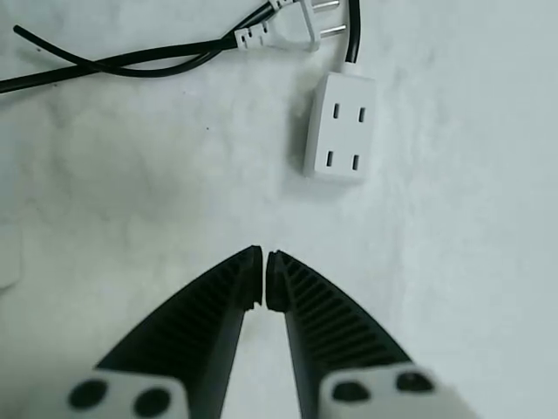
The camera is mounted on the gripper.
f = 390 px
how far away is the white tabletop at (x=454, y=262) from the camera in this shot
20.5 centimetres.
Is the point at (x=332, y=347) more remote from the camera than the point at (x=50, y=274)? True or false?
False.
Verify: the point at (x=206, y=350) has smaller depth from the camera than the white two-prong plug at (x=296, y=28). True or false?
True.
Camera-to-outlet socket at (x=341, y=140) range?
17.8 centimetres.
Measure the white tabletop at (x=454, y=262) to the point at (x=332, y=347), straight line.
13.7 centimetres.
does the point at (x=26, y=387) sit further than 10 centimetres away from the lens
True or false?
True.
